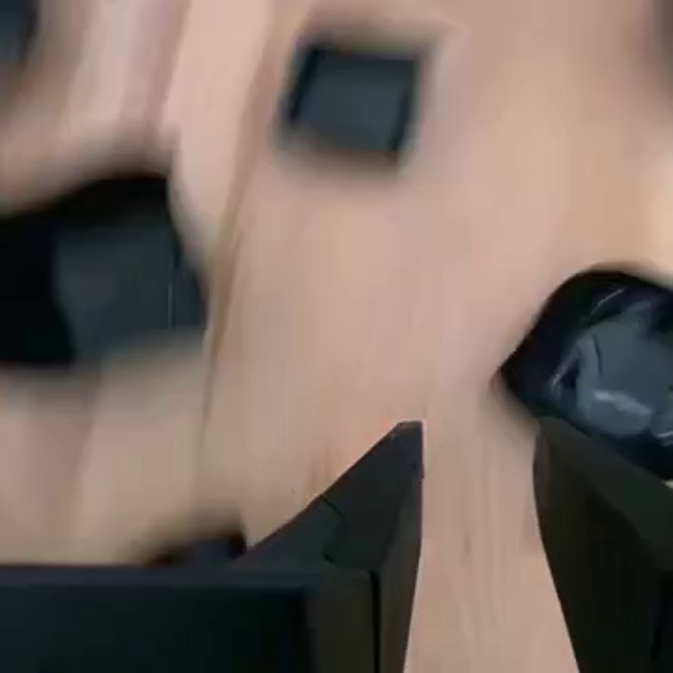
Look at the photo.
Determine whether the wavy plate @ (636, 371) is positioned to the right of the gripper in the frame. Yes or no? yes
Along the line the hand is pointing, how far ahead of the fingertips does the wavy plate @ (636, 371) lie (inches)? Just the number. 5.1
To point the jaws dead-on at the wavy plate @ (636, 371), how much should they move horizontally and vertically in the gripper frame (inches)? right by 3.1 / down by 1.7
